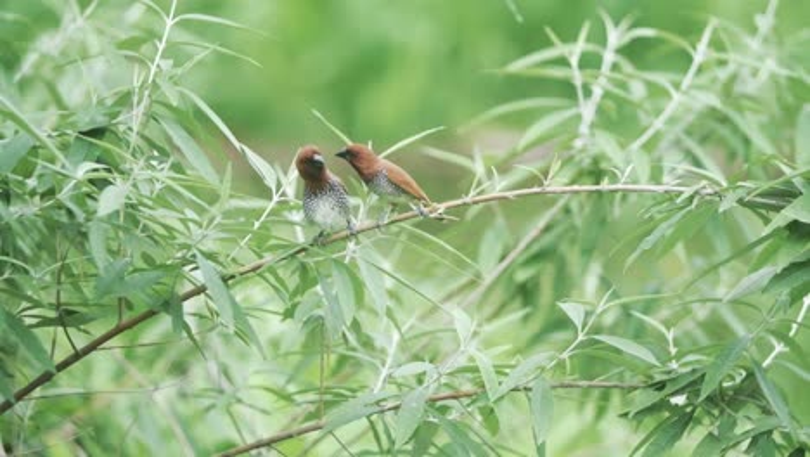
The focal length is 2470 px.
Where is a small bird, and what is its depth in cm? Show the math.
Position in the image: (322, 194)
Edges: (305, 146), (336, 229)
Size in the image = √((336 − 305)² + (229 − 146)²) = 89 px
True size ≈ 7.3 cm
Depth = focal length × true size ÷ size in the image = 2470 × 7.3 ÷ 89 = 202.6 cm
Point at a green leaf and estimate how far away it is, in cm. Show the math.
Position in the image: (227, 303)
Edges: (194, 251), (265, 357)
Size in the image = √((265 − 194)² + (357 − 251)²) = 128 px
True size ≈ 9.8 cm
Depth = focal length × true size ÷ size in the image = 2470 × 9.8 ÷ 128 = 189.1 cm
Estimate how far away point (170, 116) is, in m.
2.11
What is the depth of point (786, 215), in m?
1.93
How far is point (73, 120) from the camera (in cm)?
208.3
